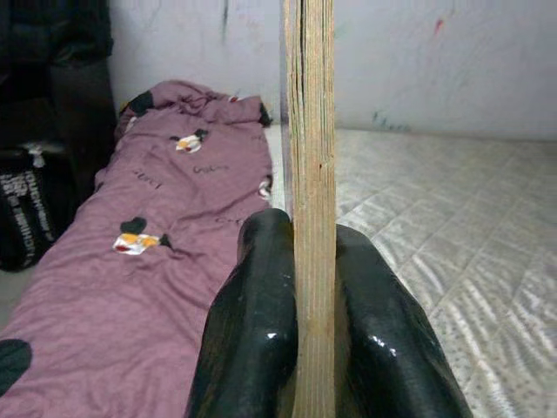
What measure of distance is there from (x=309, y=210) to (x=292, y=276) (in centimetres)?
1.3

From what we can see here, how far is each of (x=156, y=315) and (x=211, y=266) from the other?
0.125 meters

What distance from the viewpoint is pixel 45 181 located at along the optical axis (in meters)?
1.074

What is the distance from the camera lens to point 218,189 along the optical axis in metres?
0.872

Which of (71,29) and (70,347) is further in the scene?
(71,29)

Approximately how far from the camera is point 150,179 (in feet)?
2.909

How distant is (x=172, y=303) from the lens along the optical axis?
0.581m

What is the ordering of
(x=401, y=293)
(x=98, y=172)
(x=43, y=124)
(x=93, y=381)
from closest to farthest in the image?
(x=401, y=293), (x=93, y=381), (x=43, y=124), (x=98, y=172)

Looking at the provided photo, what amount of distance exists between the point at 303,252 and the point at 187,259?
0.619 metres

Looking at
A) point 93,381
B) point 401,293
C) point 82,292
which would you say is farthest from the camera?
point 82,292

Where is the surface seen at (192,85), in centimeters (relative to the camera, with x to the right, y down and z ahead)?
(-31.0, -43.3, 126.7)

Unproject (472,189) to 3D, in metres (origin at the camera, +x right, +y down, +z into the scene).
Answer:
(0.576, -0.053, 1.056)

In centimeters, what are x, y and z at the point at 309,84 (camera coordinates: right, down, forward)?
(0.6, -2.5, 7.4)

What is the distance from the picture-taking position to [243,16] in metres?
1.185

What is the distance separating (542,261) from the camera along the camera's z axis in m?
0.787

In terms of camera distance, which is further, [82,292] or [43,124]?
[43,124]

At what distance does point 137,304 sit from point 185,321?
0.094m

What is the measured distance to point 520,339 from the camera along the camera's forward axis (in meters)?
0.603

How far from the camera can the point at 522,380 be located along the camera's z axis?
537mm

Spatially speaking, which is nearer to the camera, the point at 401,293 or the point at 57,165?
the point at 401,293

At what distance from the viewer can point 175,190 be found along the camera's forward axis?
0.861 meters

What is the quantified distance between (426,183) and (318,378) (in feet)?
3.559

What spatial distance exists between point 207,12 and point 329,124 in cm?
129.1
